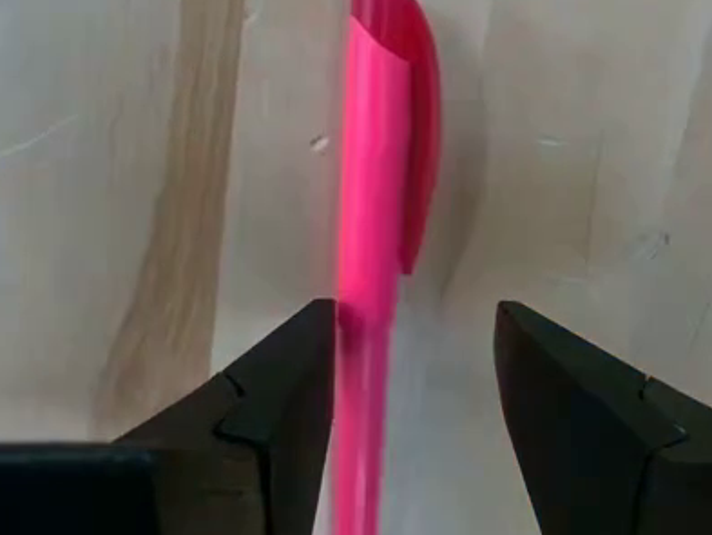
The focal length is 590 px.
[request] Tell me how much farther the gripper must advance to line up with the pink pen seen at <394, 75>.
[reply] about 0.6 cm
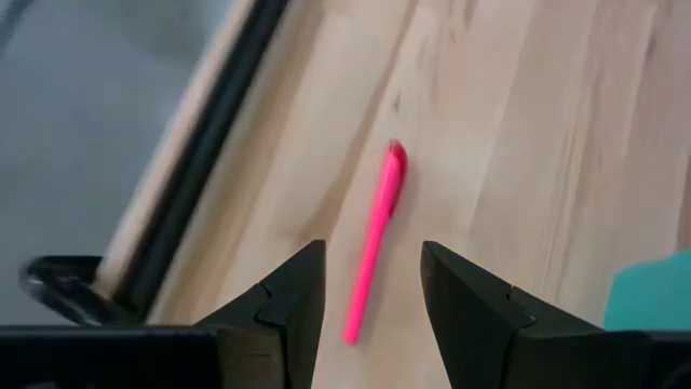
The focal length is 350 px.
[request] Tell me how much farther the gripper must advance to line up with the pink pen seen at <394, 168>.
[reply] about 13.7 cm
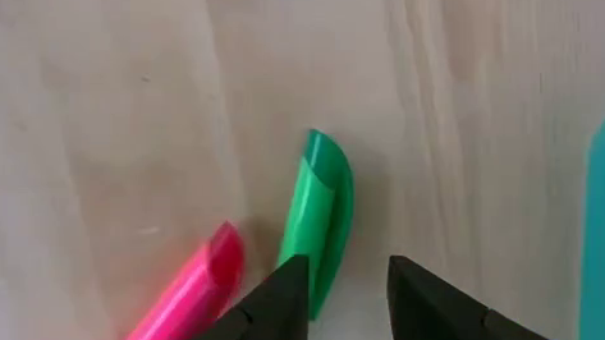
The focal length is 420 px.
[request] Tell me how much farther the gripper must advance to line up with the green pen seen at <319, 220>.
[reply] about 0.6 cm
